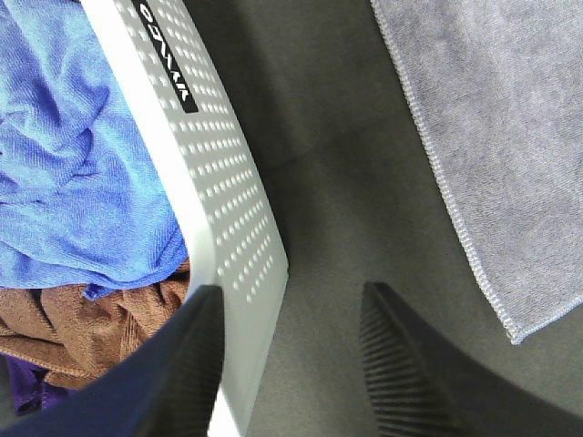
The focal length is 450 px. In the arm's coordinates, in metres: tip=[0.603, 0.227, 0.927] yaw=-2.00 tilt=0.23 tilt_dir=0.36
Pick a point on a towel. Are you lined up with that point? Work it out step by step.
Towel: at (76, 337)
Going straight down, the gripper lands at: (331, 189)
Error right in the picture ≈ -0.147 m
Error up in the picture ≈ -0.084 m
Picture right, in the arm's axes = (cos(yaw), sin(yaw)) = (cos(-2.00), sin(-2.00)) = (-0.416, -0.909)
Picture up, in the arm's axes = (-sin(yaw), cos(yaw)) = (0.909, -0.416)
Move = error right × picture right + error up × picture up = -0.147 × (-0.416, -0.909) + (-0.084) × (0.909, -0.416) = (-0.015, 0.169) m
New position = tip + move = (0.603, 0.227) + (-0.015, 0.169) = (0.588, 0.396) m
Distance to move = √((-0.015)² + 0.169²) = 0.170 m
Lined up (within 0.02 m)? 0.170 ≥ 0.02, so no
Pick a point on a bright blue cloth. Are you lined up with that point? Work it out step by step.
Bright blue cloth: at (87, 218)
Going straight down, the gripper lands at: (331, 189)
Error right in the picture ≈ -0.143 m
Error up in the picture ≈ -0.013 m
Picture right, in the arm's axes = (cos(yaw), sin(yaw)) = (cos(-2.00), sin(-2.00)) = (-0.416, -0.909)
Picture up, in the arm's axes = (-sin(yaw), cos(yaw)) = (0.909, -0.416)
Move = error right × picture right + error up × picture up = -0.143 × (-0.416, -0.909) + (-0.013) × (0.909, -0.416) = (0.048, 0.135) m
New position = tip + move = (0.603, 0.227) + (0.048, 0.135) = (0.651, 0.362) m
Distance to move = √(0.048² + 0.135²) = 0.143 m
Lined up (within 0.02 m)? 0.143 ≥ 0.02, so no
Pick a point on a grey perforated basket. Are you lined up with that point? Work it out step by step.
Grey perforated basket: at (158, 58)
Going straight down, the gripper lands at: (331, 189)
Error right in the picture ≈ -0.066 m
Error up in the picture ≈ 0.073 m
Picture right, in the arm's axes = (cos(yaw), sin(yaw)) = (cos(-2.00), sin(-2.00)) = (-0.416, -0.909)
Picture up, in the arm's axes = (-sin(yaw), cos(yaw)) = (0.909, -0.416)
Move = error right × picture right + error up × picture up = -0.066 × (-0.416, -0.909) + 0.073 × (0.909, -0.416) = (0.094, 0.030) m
New position = tip + move = (0.603, 0.227) + (0.094, 0.030) = (0.697, 0.257) m
Distance to move = √(0.094² + 0.030²) = 0.099 m
Lined up (within 0.02 m)? 0.099 ≥ 0.02, so no
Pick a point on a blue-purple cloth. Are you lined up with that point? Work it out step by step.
Blue-purple cloth: at (33, 395)
Going straight down, the gripper lands at: (331, 189)
Error right in the picture ≈ -0.202 m
Error up in the picture ≈ -0.149 m
Picture right, in the arm's axes = (cos(yaw), sin(yaw)) = (cos(-2.00), sin(-2.00)) = (-0.416, -0.909)
Picture up, in the arm's axes = (-sin(yaw), cos(yaw)) = (0.909, -0.416)
Move = error right × picture right + error up × picture up = -0.202 × (-0.416, -0.909) + (-0.149) × (0.909, -0.416) = (-0.051, 0.246) m
New position = tip + move = (0.603, 0.227) + (-0.051, 0.246) = (0.552, 0.473) m
Distance to move = √((-0.051)² + 0.246²) = 0.251 m
Lined up (within 0.02 m)? 0.251 ≥ 0.02, so no
